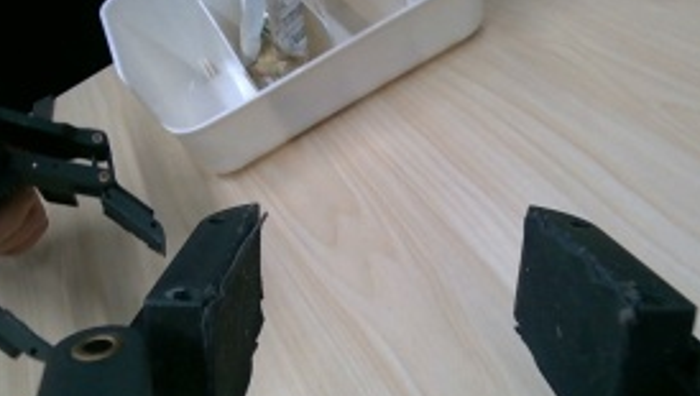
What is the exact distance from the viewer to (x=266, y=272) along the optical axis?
0.305 metres

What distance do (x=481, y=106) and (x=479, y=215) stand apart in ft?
0.272

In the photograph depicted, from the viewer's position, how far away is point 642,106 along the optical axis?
11.66 inches

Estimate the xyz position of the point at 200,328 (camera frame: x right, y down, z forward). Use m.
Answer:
(-0.019, 0.016, 0.069)

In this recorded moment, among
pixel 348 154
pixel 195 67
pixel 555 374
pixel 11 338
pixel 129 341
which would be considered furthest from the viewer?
pixel 195 67

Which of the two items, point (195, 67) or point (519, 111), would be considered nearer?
point (519, 111)

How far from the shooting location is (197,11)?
41.8 cm

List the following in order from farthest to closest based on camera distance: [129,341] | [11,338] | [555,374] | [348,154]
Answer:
[348,154] > [11,338] > [555,374] > [129,341]

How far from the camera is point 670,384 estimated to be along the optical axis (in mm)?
70

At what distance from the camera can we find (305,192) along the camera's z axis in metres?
0.334

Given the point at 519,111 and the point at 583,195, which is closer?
the point at 583,195

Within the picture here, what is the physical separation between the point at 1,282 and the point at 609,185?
0.385 metres

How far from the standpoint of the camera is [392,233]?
29.4 cm

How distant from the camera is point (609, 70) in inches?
12.63

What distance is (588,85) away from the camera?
31.8 cm

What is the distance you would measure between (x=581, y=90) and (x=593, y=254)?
26.3 cm

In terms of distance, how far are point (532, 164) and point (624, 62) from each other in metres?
0.090

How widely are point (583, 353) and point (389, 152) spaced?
0.259 meters

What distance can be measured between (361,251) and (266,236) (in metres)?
0.062

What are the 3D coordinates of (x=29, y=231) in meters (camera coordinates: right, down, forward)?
(-0.187, 0.019, 0.318)

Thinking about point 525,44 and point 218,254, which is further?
point 525,44

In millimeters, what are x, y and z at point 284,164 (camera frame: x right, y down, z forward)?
(-42, -21, 358)

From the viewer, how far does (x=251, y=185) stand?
355 mm
